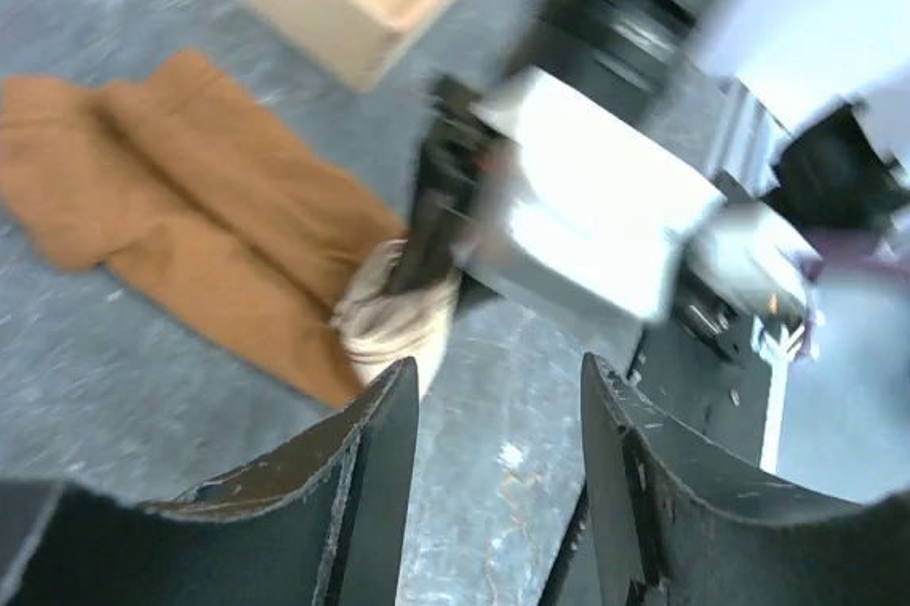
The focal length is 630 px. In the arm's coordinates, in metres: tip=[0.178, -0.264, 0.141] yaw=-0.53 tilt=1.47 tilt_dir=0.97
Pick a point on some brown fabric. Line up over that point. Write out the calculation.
Brown fabric: at (165, 179)
Going straight down, the gripper lands at: (313, 498)
Offset right in the image ≈ -0.086 m
Offset up in the image ≈ 0.113 m
Image right, in the arm's axes = (cos(yaw), sin(yaw)) = (cos(-0.53), sin(-0.53)) = (0.863, -0.506)
Image up, in the arm's axes = (-sin(yaw), cos(yaw)) = (0.506, 0.863)
Move = offset right × image right + offset up × image up = -0.086 × (0.863, -0.506) + 0.113 × (0.506, 0.863) = (-0.017, 0.141) m
Target = tip + move = (0.178, -0.264) + (-0.017, 0.141) = (0.161, -0.123) m
Length of the move = √((-0.017)² + 0.141²) = 0.142 m
Lined up before moving (within 0.02 m)? 0.142 ≥ 0.02, so no
